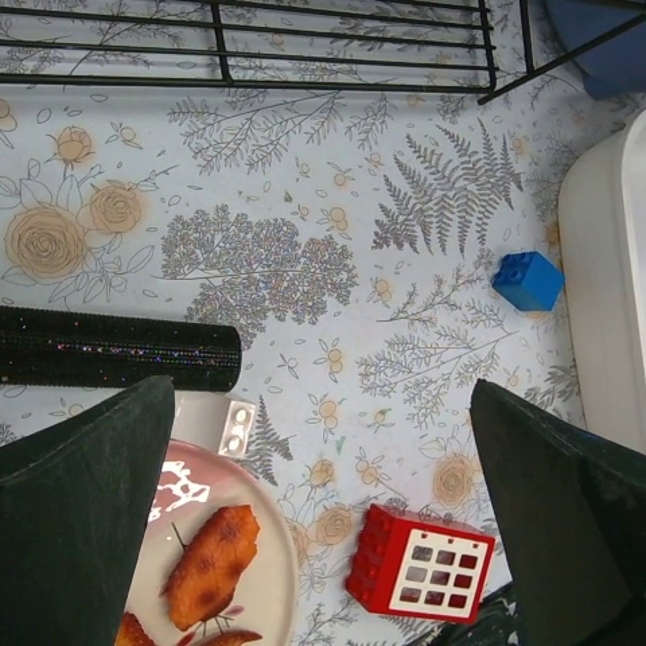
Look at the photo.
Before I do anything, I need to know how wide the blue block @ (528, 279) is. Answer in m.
0.048 metres wide.
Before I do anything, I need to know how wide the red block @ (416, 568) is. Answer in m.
0.066 metres wide.
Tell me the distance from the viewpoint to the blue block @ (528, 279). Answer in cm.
Somewhere near 39.8 centimetres.
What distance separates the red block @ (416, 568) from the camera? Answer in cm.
The red block @ (416, 568) sits about 35.7 centimetres away.
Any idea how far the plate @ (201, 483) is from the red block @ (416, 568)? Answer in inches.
Roughly 6.3 inches.
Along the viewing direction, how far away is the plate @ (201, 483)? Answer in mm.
Close to 314 millimetres.
